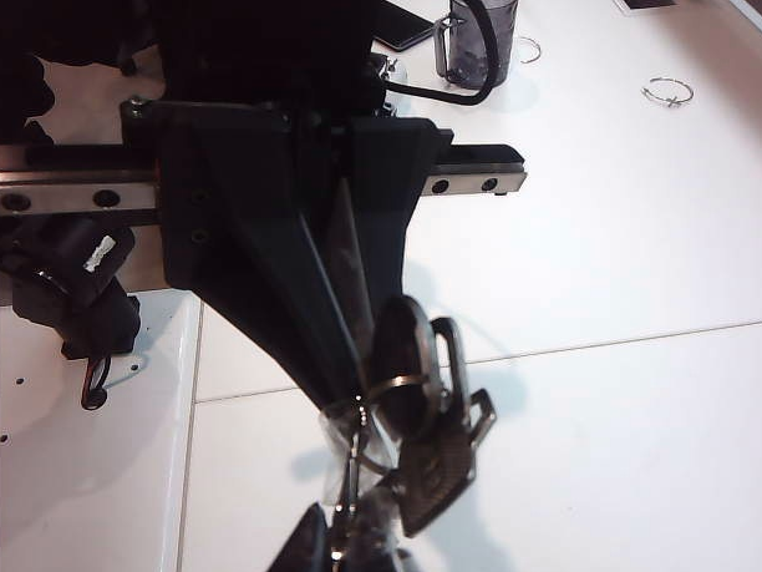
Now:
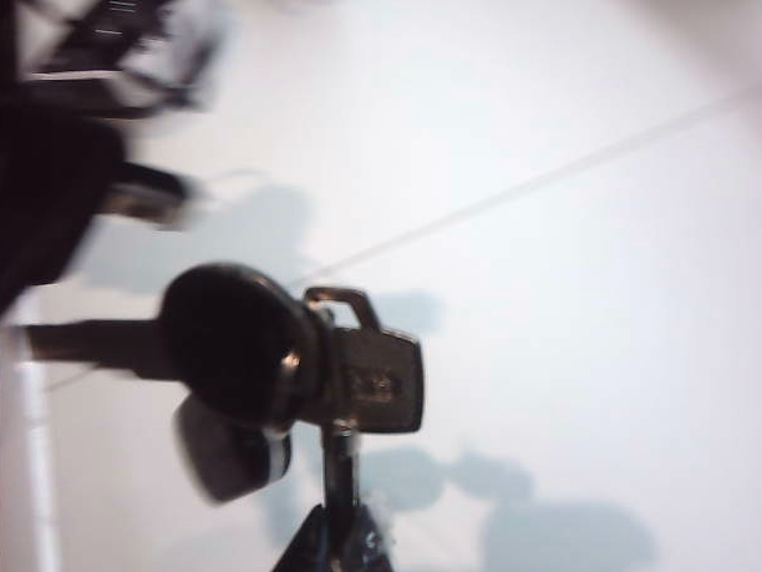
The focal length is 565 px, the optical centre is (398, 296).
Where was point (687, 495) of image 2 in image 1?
out of view
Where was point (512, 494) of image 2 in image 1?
out of view
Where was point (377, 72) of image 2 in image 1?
[540, 184]
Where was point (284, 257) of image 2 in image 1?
hidden
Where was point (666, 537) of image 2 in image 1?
out of view
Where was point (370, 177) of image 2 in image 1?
[517, 280]
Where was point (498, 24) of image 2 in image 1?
[665, 168]
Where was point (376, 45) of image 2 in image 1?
[543, 158]
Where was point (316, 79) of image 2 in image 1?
hidden
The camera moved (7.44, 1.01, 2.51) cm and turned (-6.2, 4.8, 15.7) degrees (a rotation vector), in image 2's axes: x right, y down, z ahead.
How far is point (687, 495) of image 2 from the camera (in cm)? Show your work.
In image 1: out of view, so can't triangulate
Depth ≈ 33.3 cm
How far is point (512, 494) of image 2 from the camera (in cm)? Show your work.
In image 1: out of view, so can't triangulate
Depth ≈ 34.5 cm
